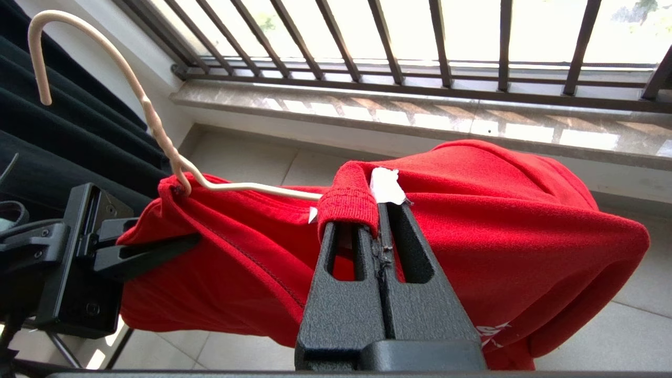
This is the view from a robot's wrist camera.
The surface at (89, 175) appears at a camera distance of 23.1 in.
